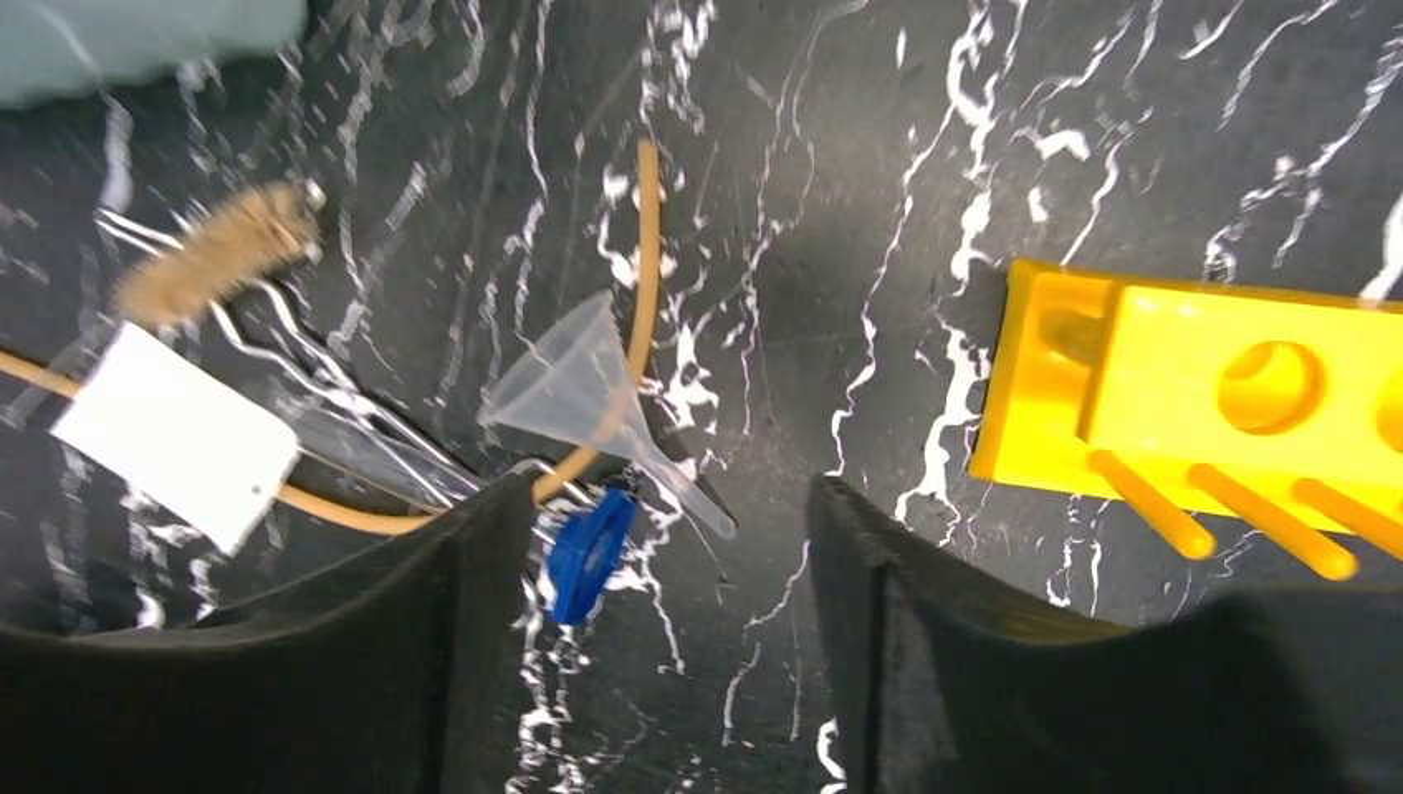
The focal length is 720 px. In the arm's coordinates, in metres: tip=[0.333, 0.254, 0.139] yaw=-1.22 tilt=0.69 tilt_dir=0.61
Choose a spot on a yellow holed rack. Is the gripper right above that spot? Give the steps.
Yellow holed rack: pixel (1190, 396)
Where the gripper would land: (746, 382)
Error right in the picture ~ 0.114 m
Error up in the picture ~ 0.017 m
Picture right, in the arm's axes = (cos(yaw), sin(yaw)) = (cos(-1.22), sin(-1.22)) = (0.344, -0.939)
Picture up, in the arm's axes = (-sin(yaw), cos(yaw)) = (0.939, 0.344)
Move = error right * picture right + error up * picture up = 0.114 * (0.344, -0.939) + 0.017 * (0.939, 0.344) = (0.055, -0.101) m
Goal = tip + move = (0.333, 0.254) + (0.055, -0.101) = (0.388, 0.153) m
Distance to move = sqrt(0.055**2 + (-0.101)**2) = 0.115 m
Lined up (within 0.02 m)? 0.115 >= 0.02, so no
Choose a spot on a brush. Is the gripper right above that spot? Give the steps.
Brush: pixel (255, 235)
Where the gripper would land: (746, 382)
Error right in the picture ~ -0.183 m
Error up in the picture ~ 0.055 m
Picture right, in the arm's axes = (cos(yaw), sin(yaw)) = (cos(-1.22), sin(-1.22)) = (0.344, -0.939)
Picture up, in the arm's axes = (-sin(yaw), cos(yaw)) = (0.939, 0.344)
Move = error right * picture right + error up * picture up = -0.183 * (0.344, -0.939) + 0.055 * (0.939, 0.344) = (-0.011, 0.191) m
Goal = tip + move = (0.333, 0.254) + (-0.011, 0.191) = (0.322, 0.445) m
Distance to move = sqrt((-0.011)**2 + 0.191**2) = 0.191 m
Lined up (within 0.02 m)? 0.191 >= 0.02, so no
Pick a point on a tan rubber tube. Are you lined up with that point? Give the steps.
Tan rubber tube: pixel (333, 516)
Where the gripper would land: (746, 382)
Error right in the picture ~ -0.180 m
Error up in the picture ~ -0.064 m
Picture right, in the arm's axes = (cos(yaw), sin(yaw)) = (cos(-1.22), sin(-1.22)) = (0.344, -0.939)
Picture up, in the arm's axes = (-sin(yaw), cos(yaw)) = (0.939, 0.344)
Move = error right * picture right + error up * picture up = -0.180 * (0.344, -0.939) + (-0.064) * (0.939, 0.344) = (-0.122, 0.147) m
Goal = tip + move = (0.333, 0.254) + (-0.122, 0.147) = (0.211, 0.401) m
Distance to move = sqrt((-0.122)**2 + 0.147**2) = 0.191 m
Lined up (within 0.02 m)? 0.191 >= 0.02, so no
